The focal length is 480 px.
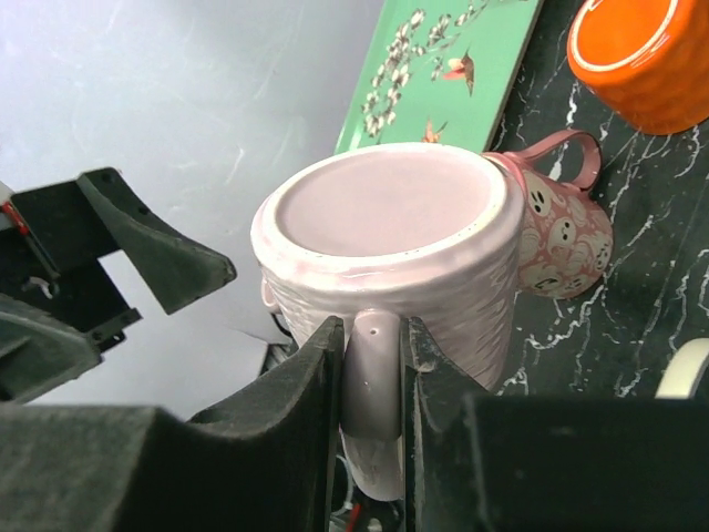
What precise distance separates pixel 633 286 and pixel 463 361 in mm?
234

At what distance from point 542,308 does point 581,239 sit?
85mm

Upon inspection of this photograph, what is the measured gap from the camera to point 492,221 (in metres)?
0.152

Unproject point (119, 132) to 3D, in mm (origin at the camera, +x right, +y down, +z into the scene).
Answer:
(-294, -168, 631)

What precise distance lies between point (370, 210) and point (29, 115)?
0.562m

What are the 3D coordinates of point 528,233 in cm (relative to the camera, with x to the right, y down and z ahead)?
(11.2, -2.1, 30.0)

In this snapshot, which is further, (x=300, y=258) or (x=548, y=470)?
(x=300, y=258)

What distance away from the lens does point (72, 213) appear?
29.8cm

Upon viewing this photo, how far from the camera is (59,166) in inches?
24.08

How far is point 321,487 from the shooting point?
0.111 metres

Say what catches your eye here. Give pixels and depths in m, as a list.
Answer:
- mug [392, 205]: 0.199 m

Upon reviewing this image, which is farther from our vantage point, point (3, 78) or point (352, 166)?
point (3, 78)

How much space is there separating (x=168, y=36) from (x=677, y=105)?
1.915 feet

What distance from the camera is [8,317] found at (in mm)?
212

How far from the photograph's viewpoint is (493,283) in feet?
0.505

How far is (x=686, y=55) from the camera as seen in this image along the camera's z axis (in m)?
0.271

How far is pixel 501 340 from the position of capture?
177 millimetres

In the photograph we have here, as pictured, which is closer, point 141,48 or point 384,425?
point 384,425
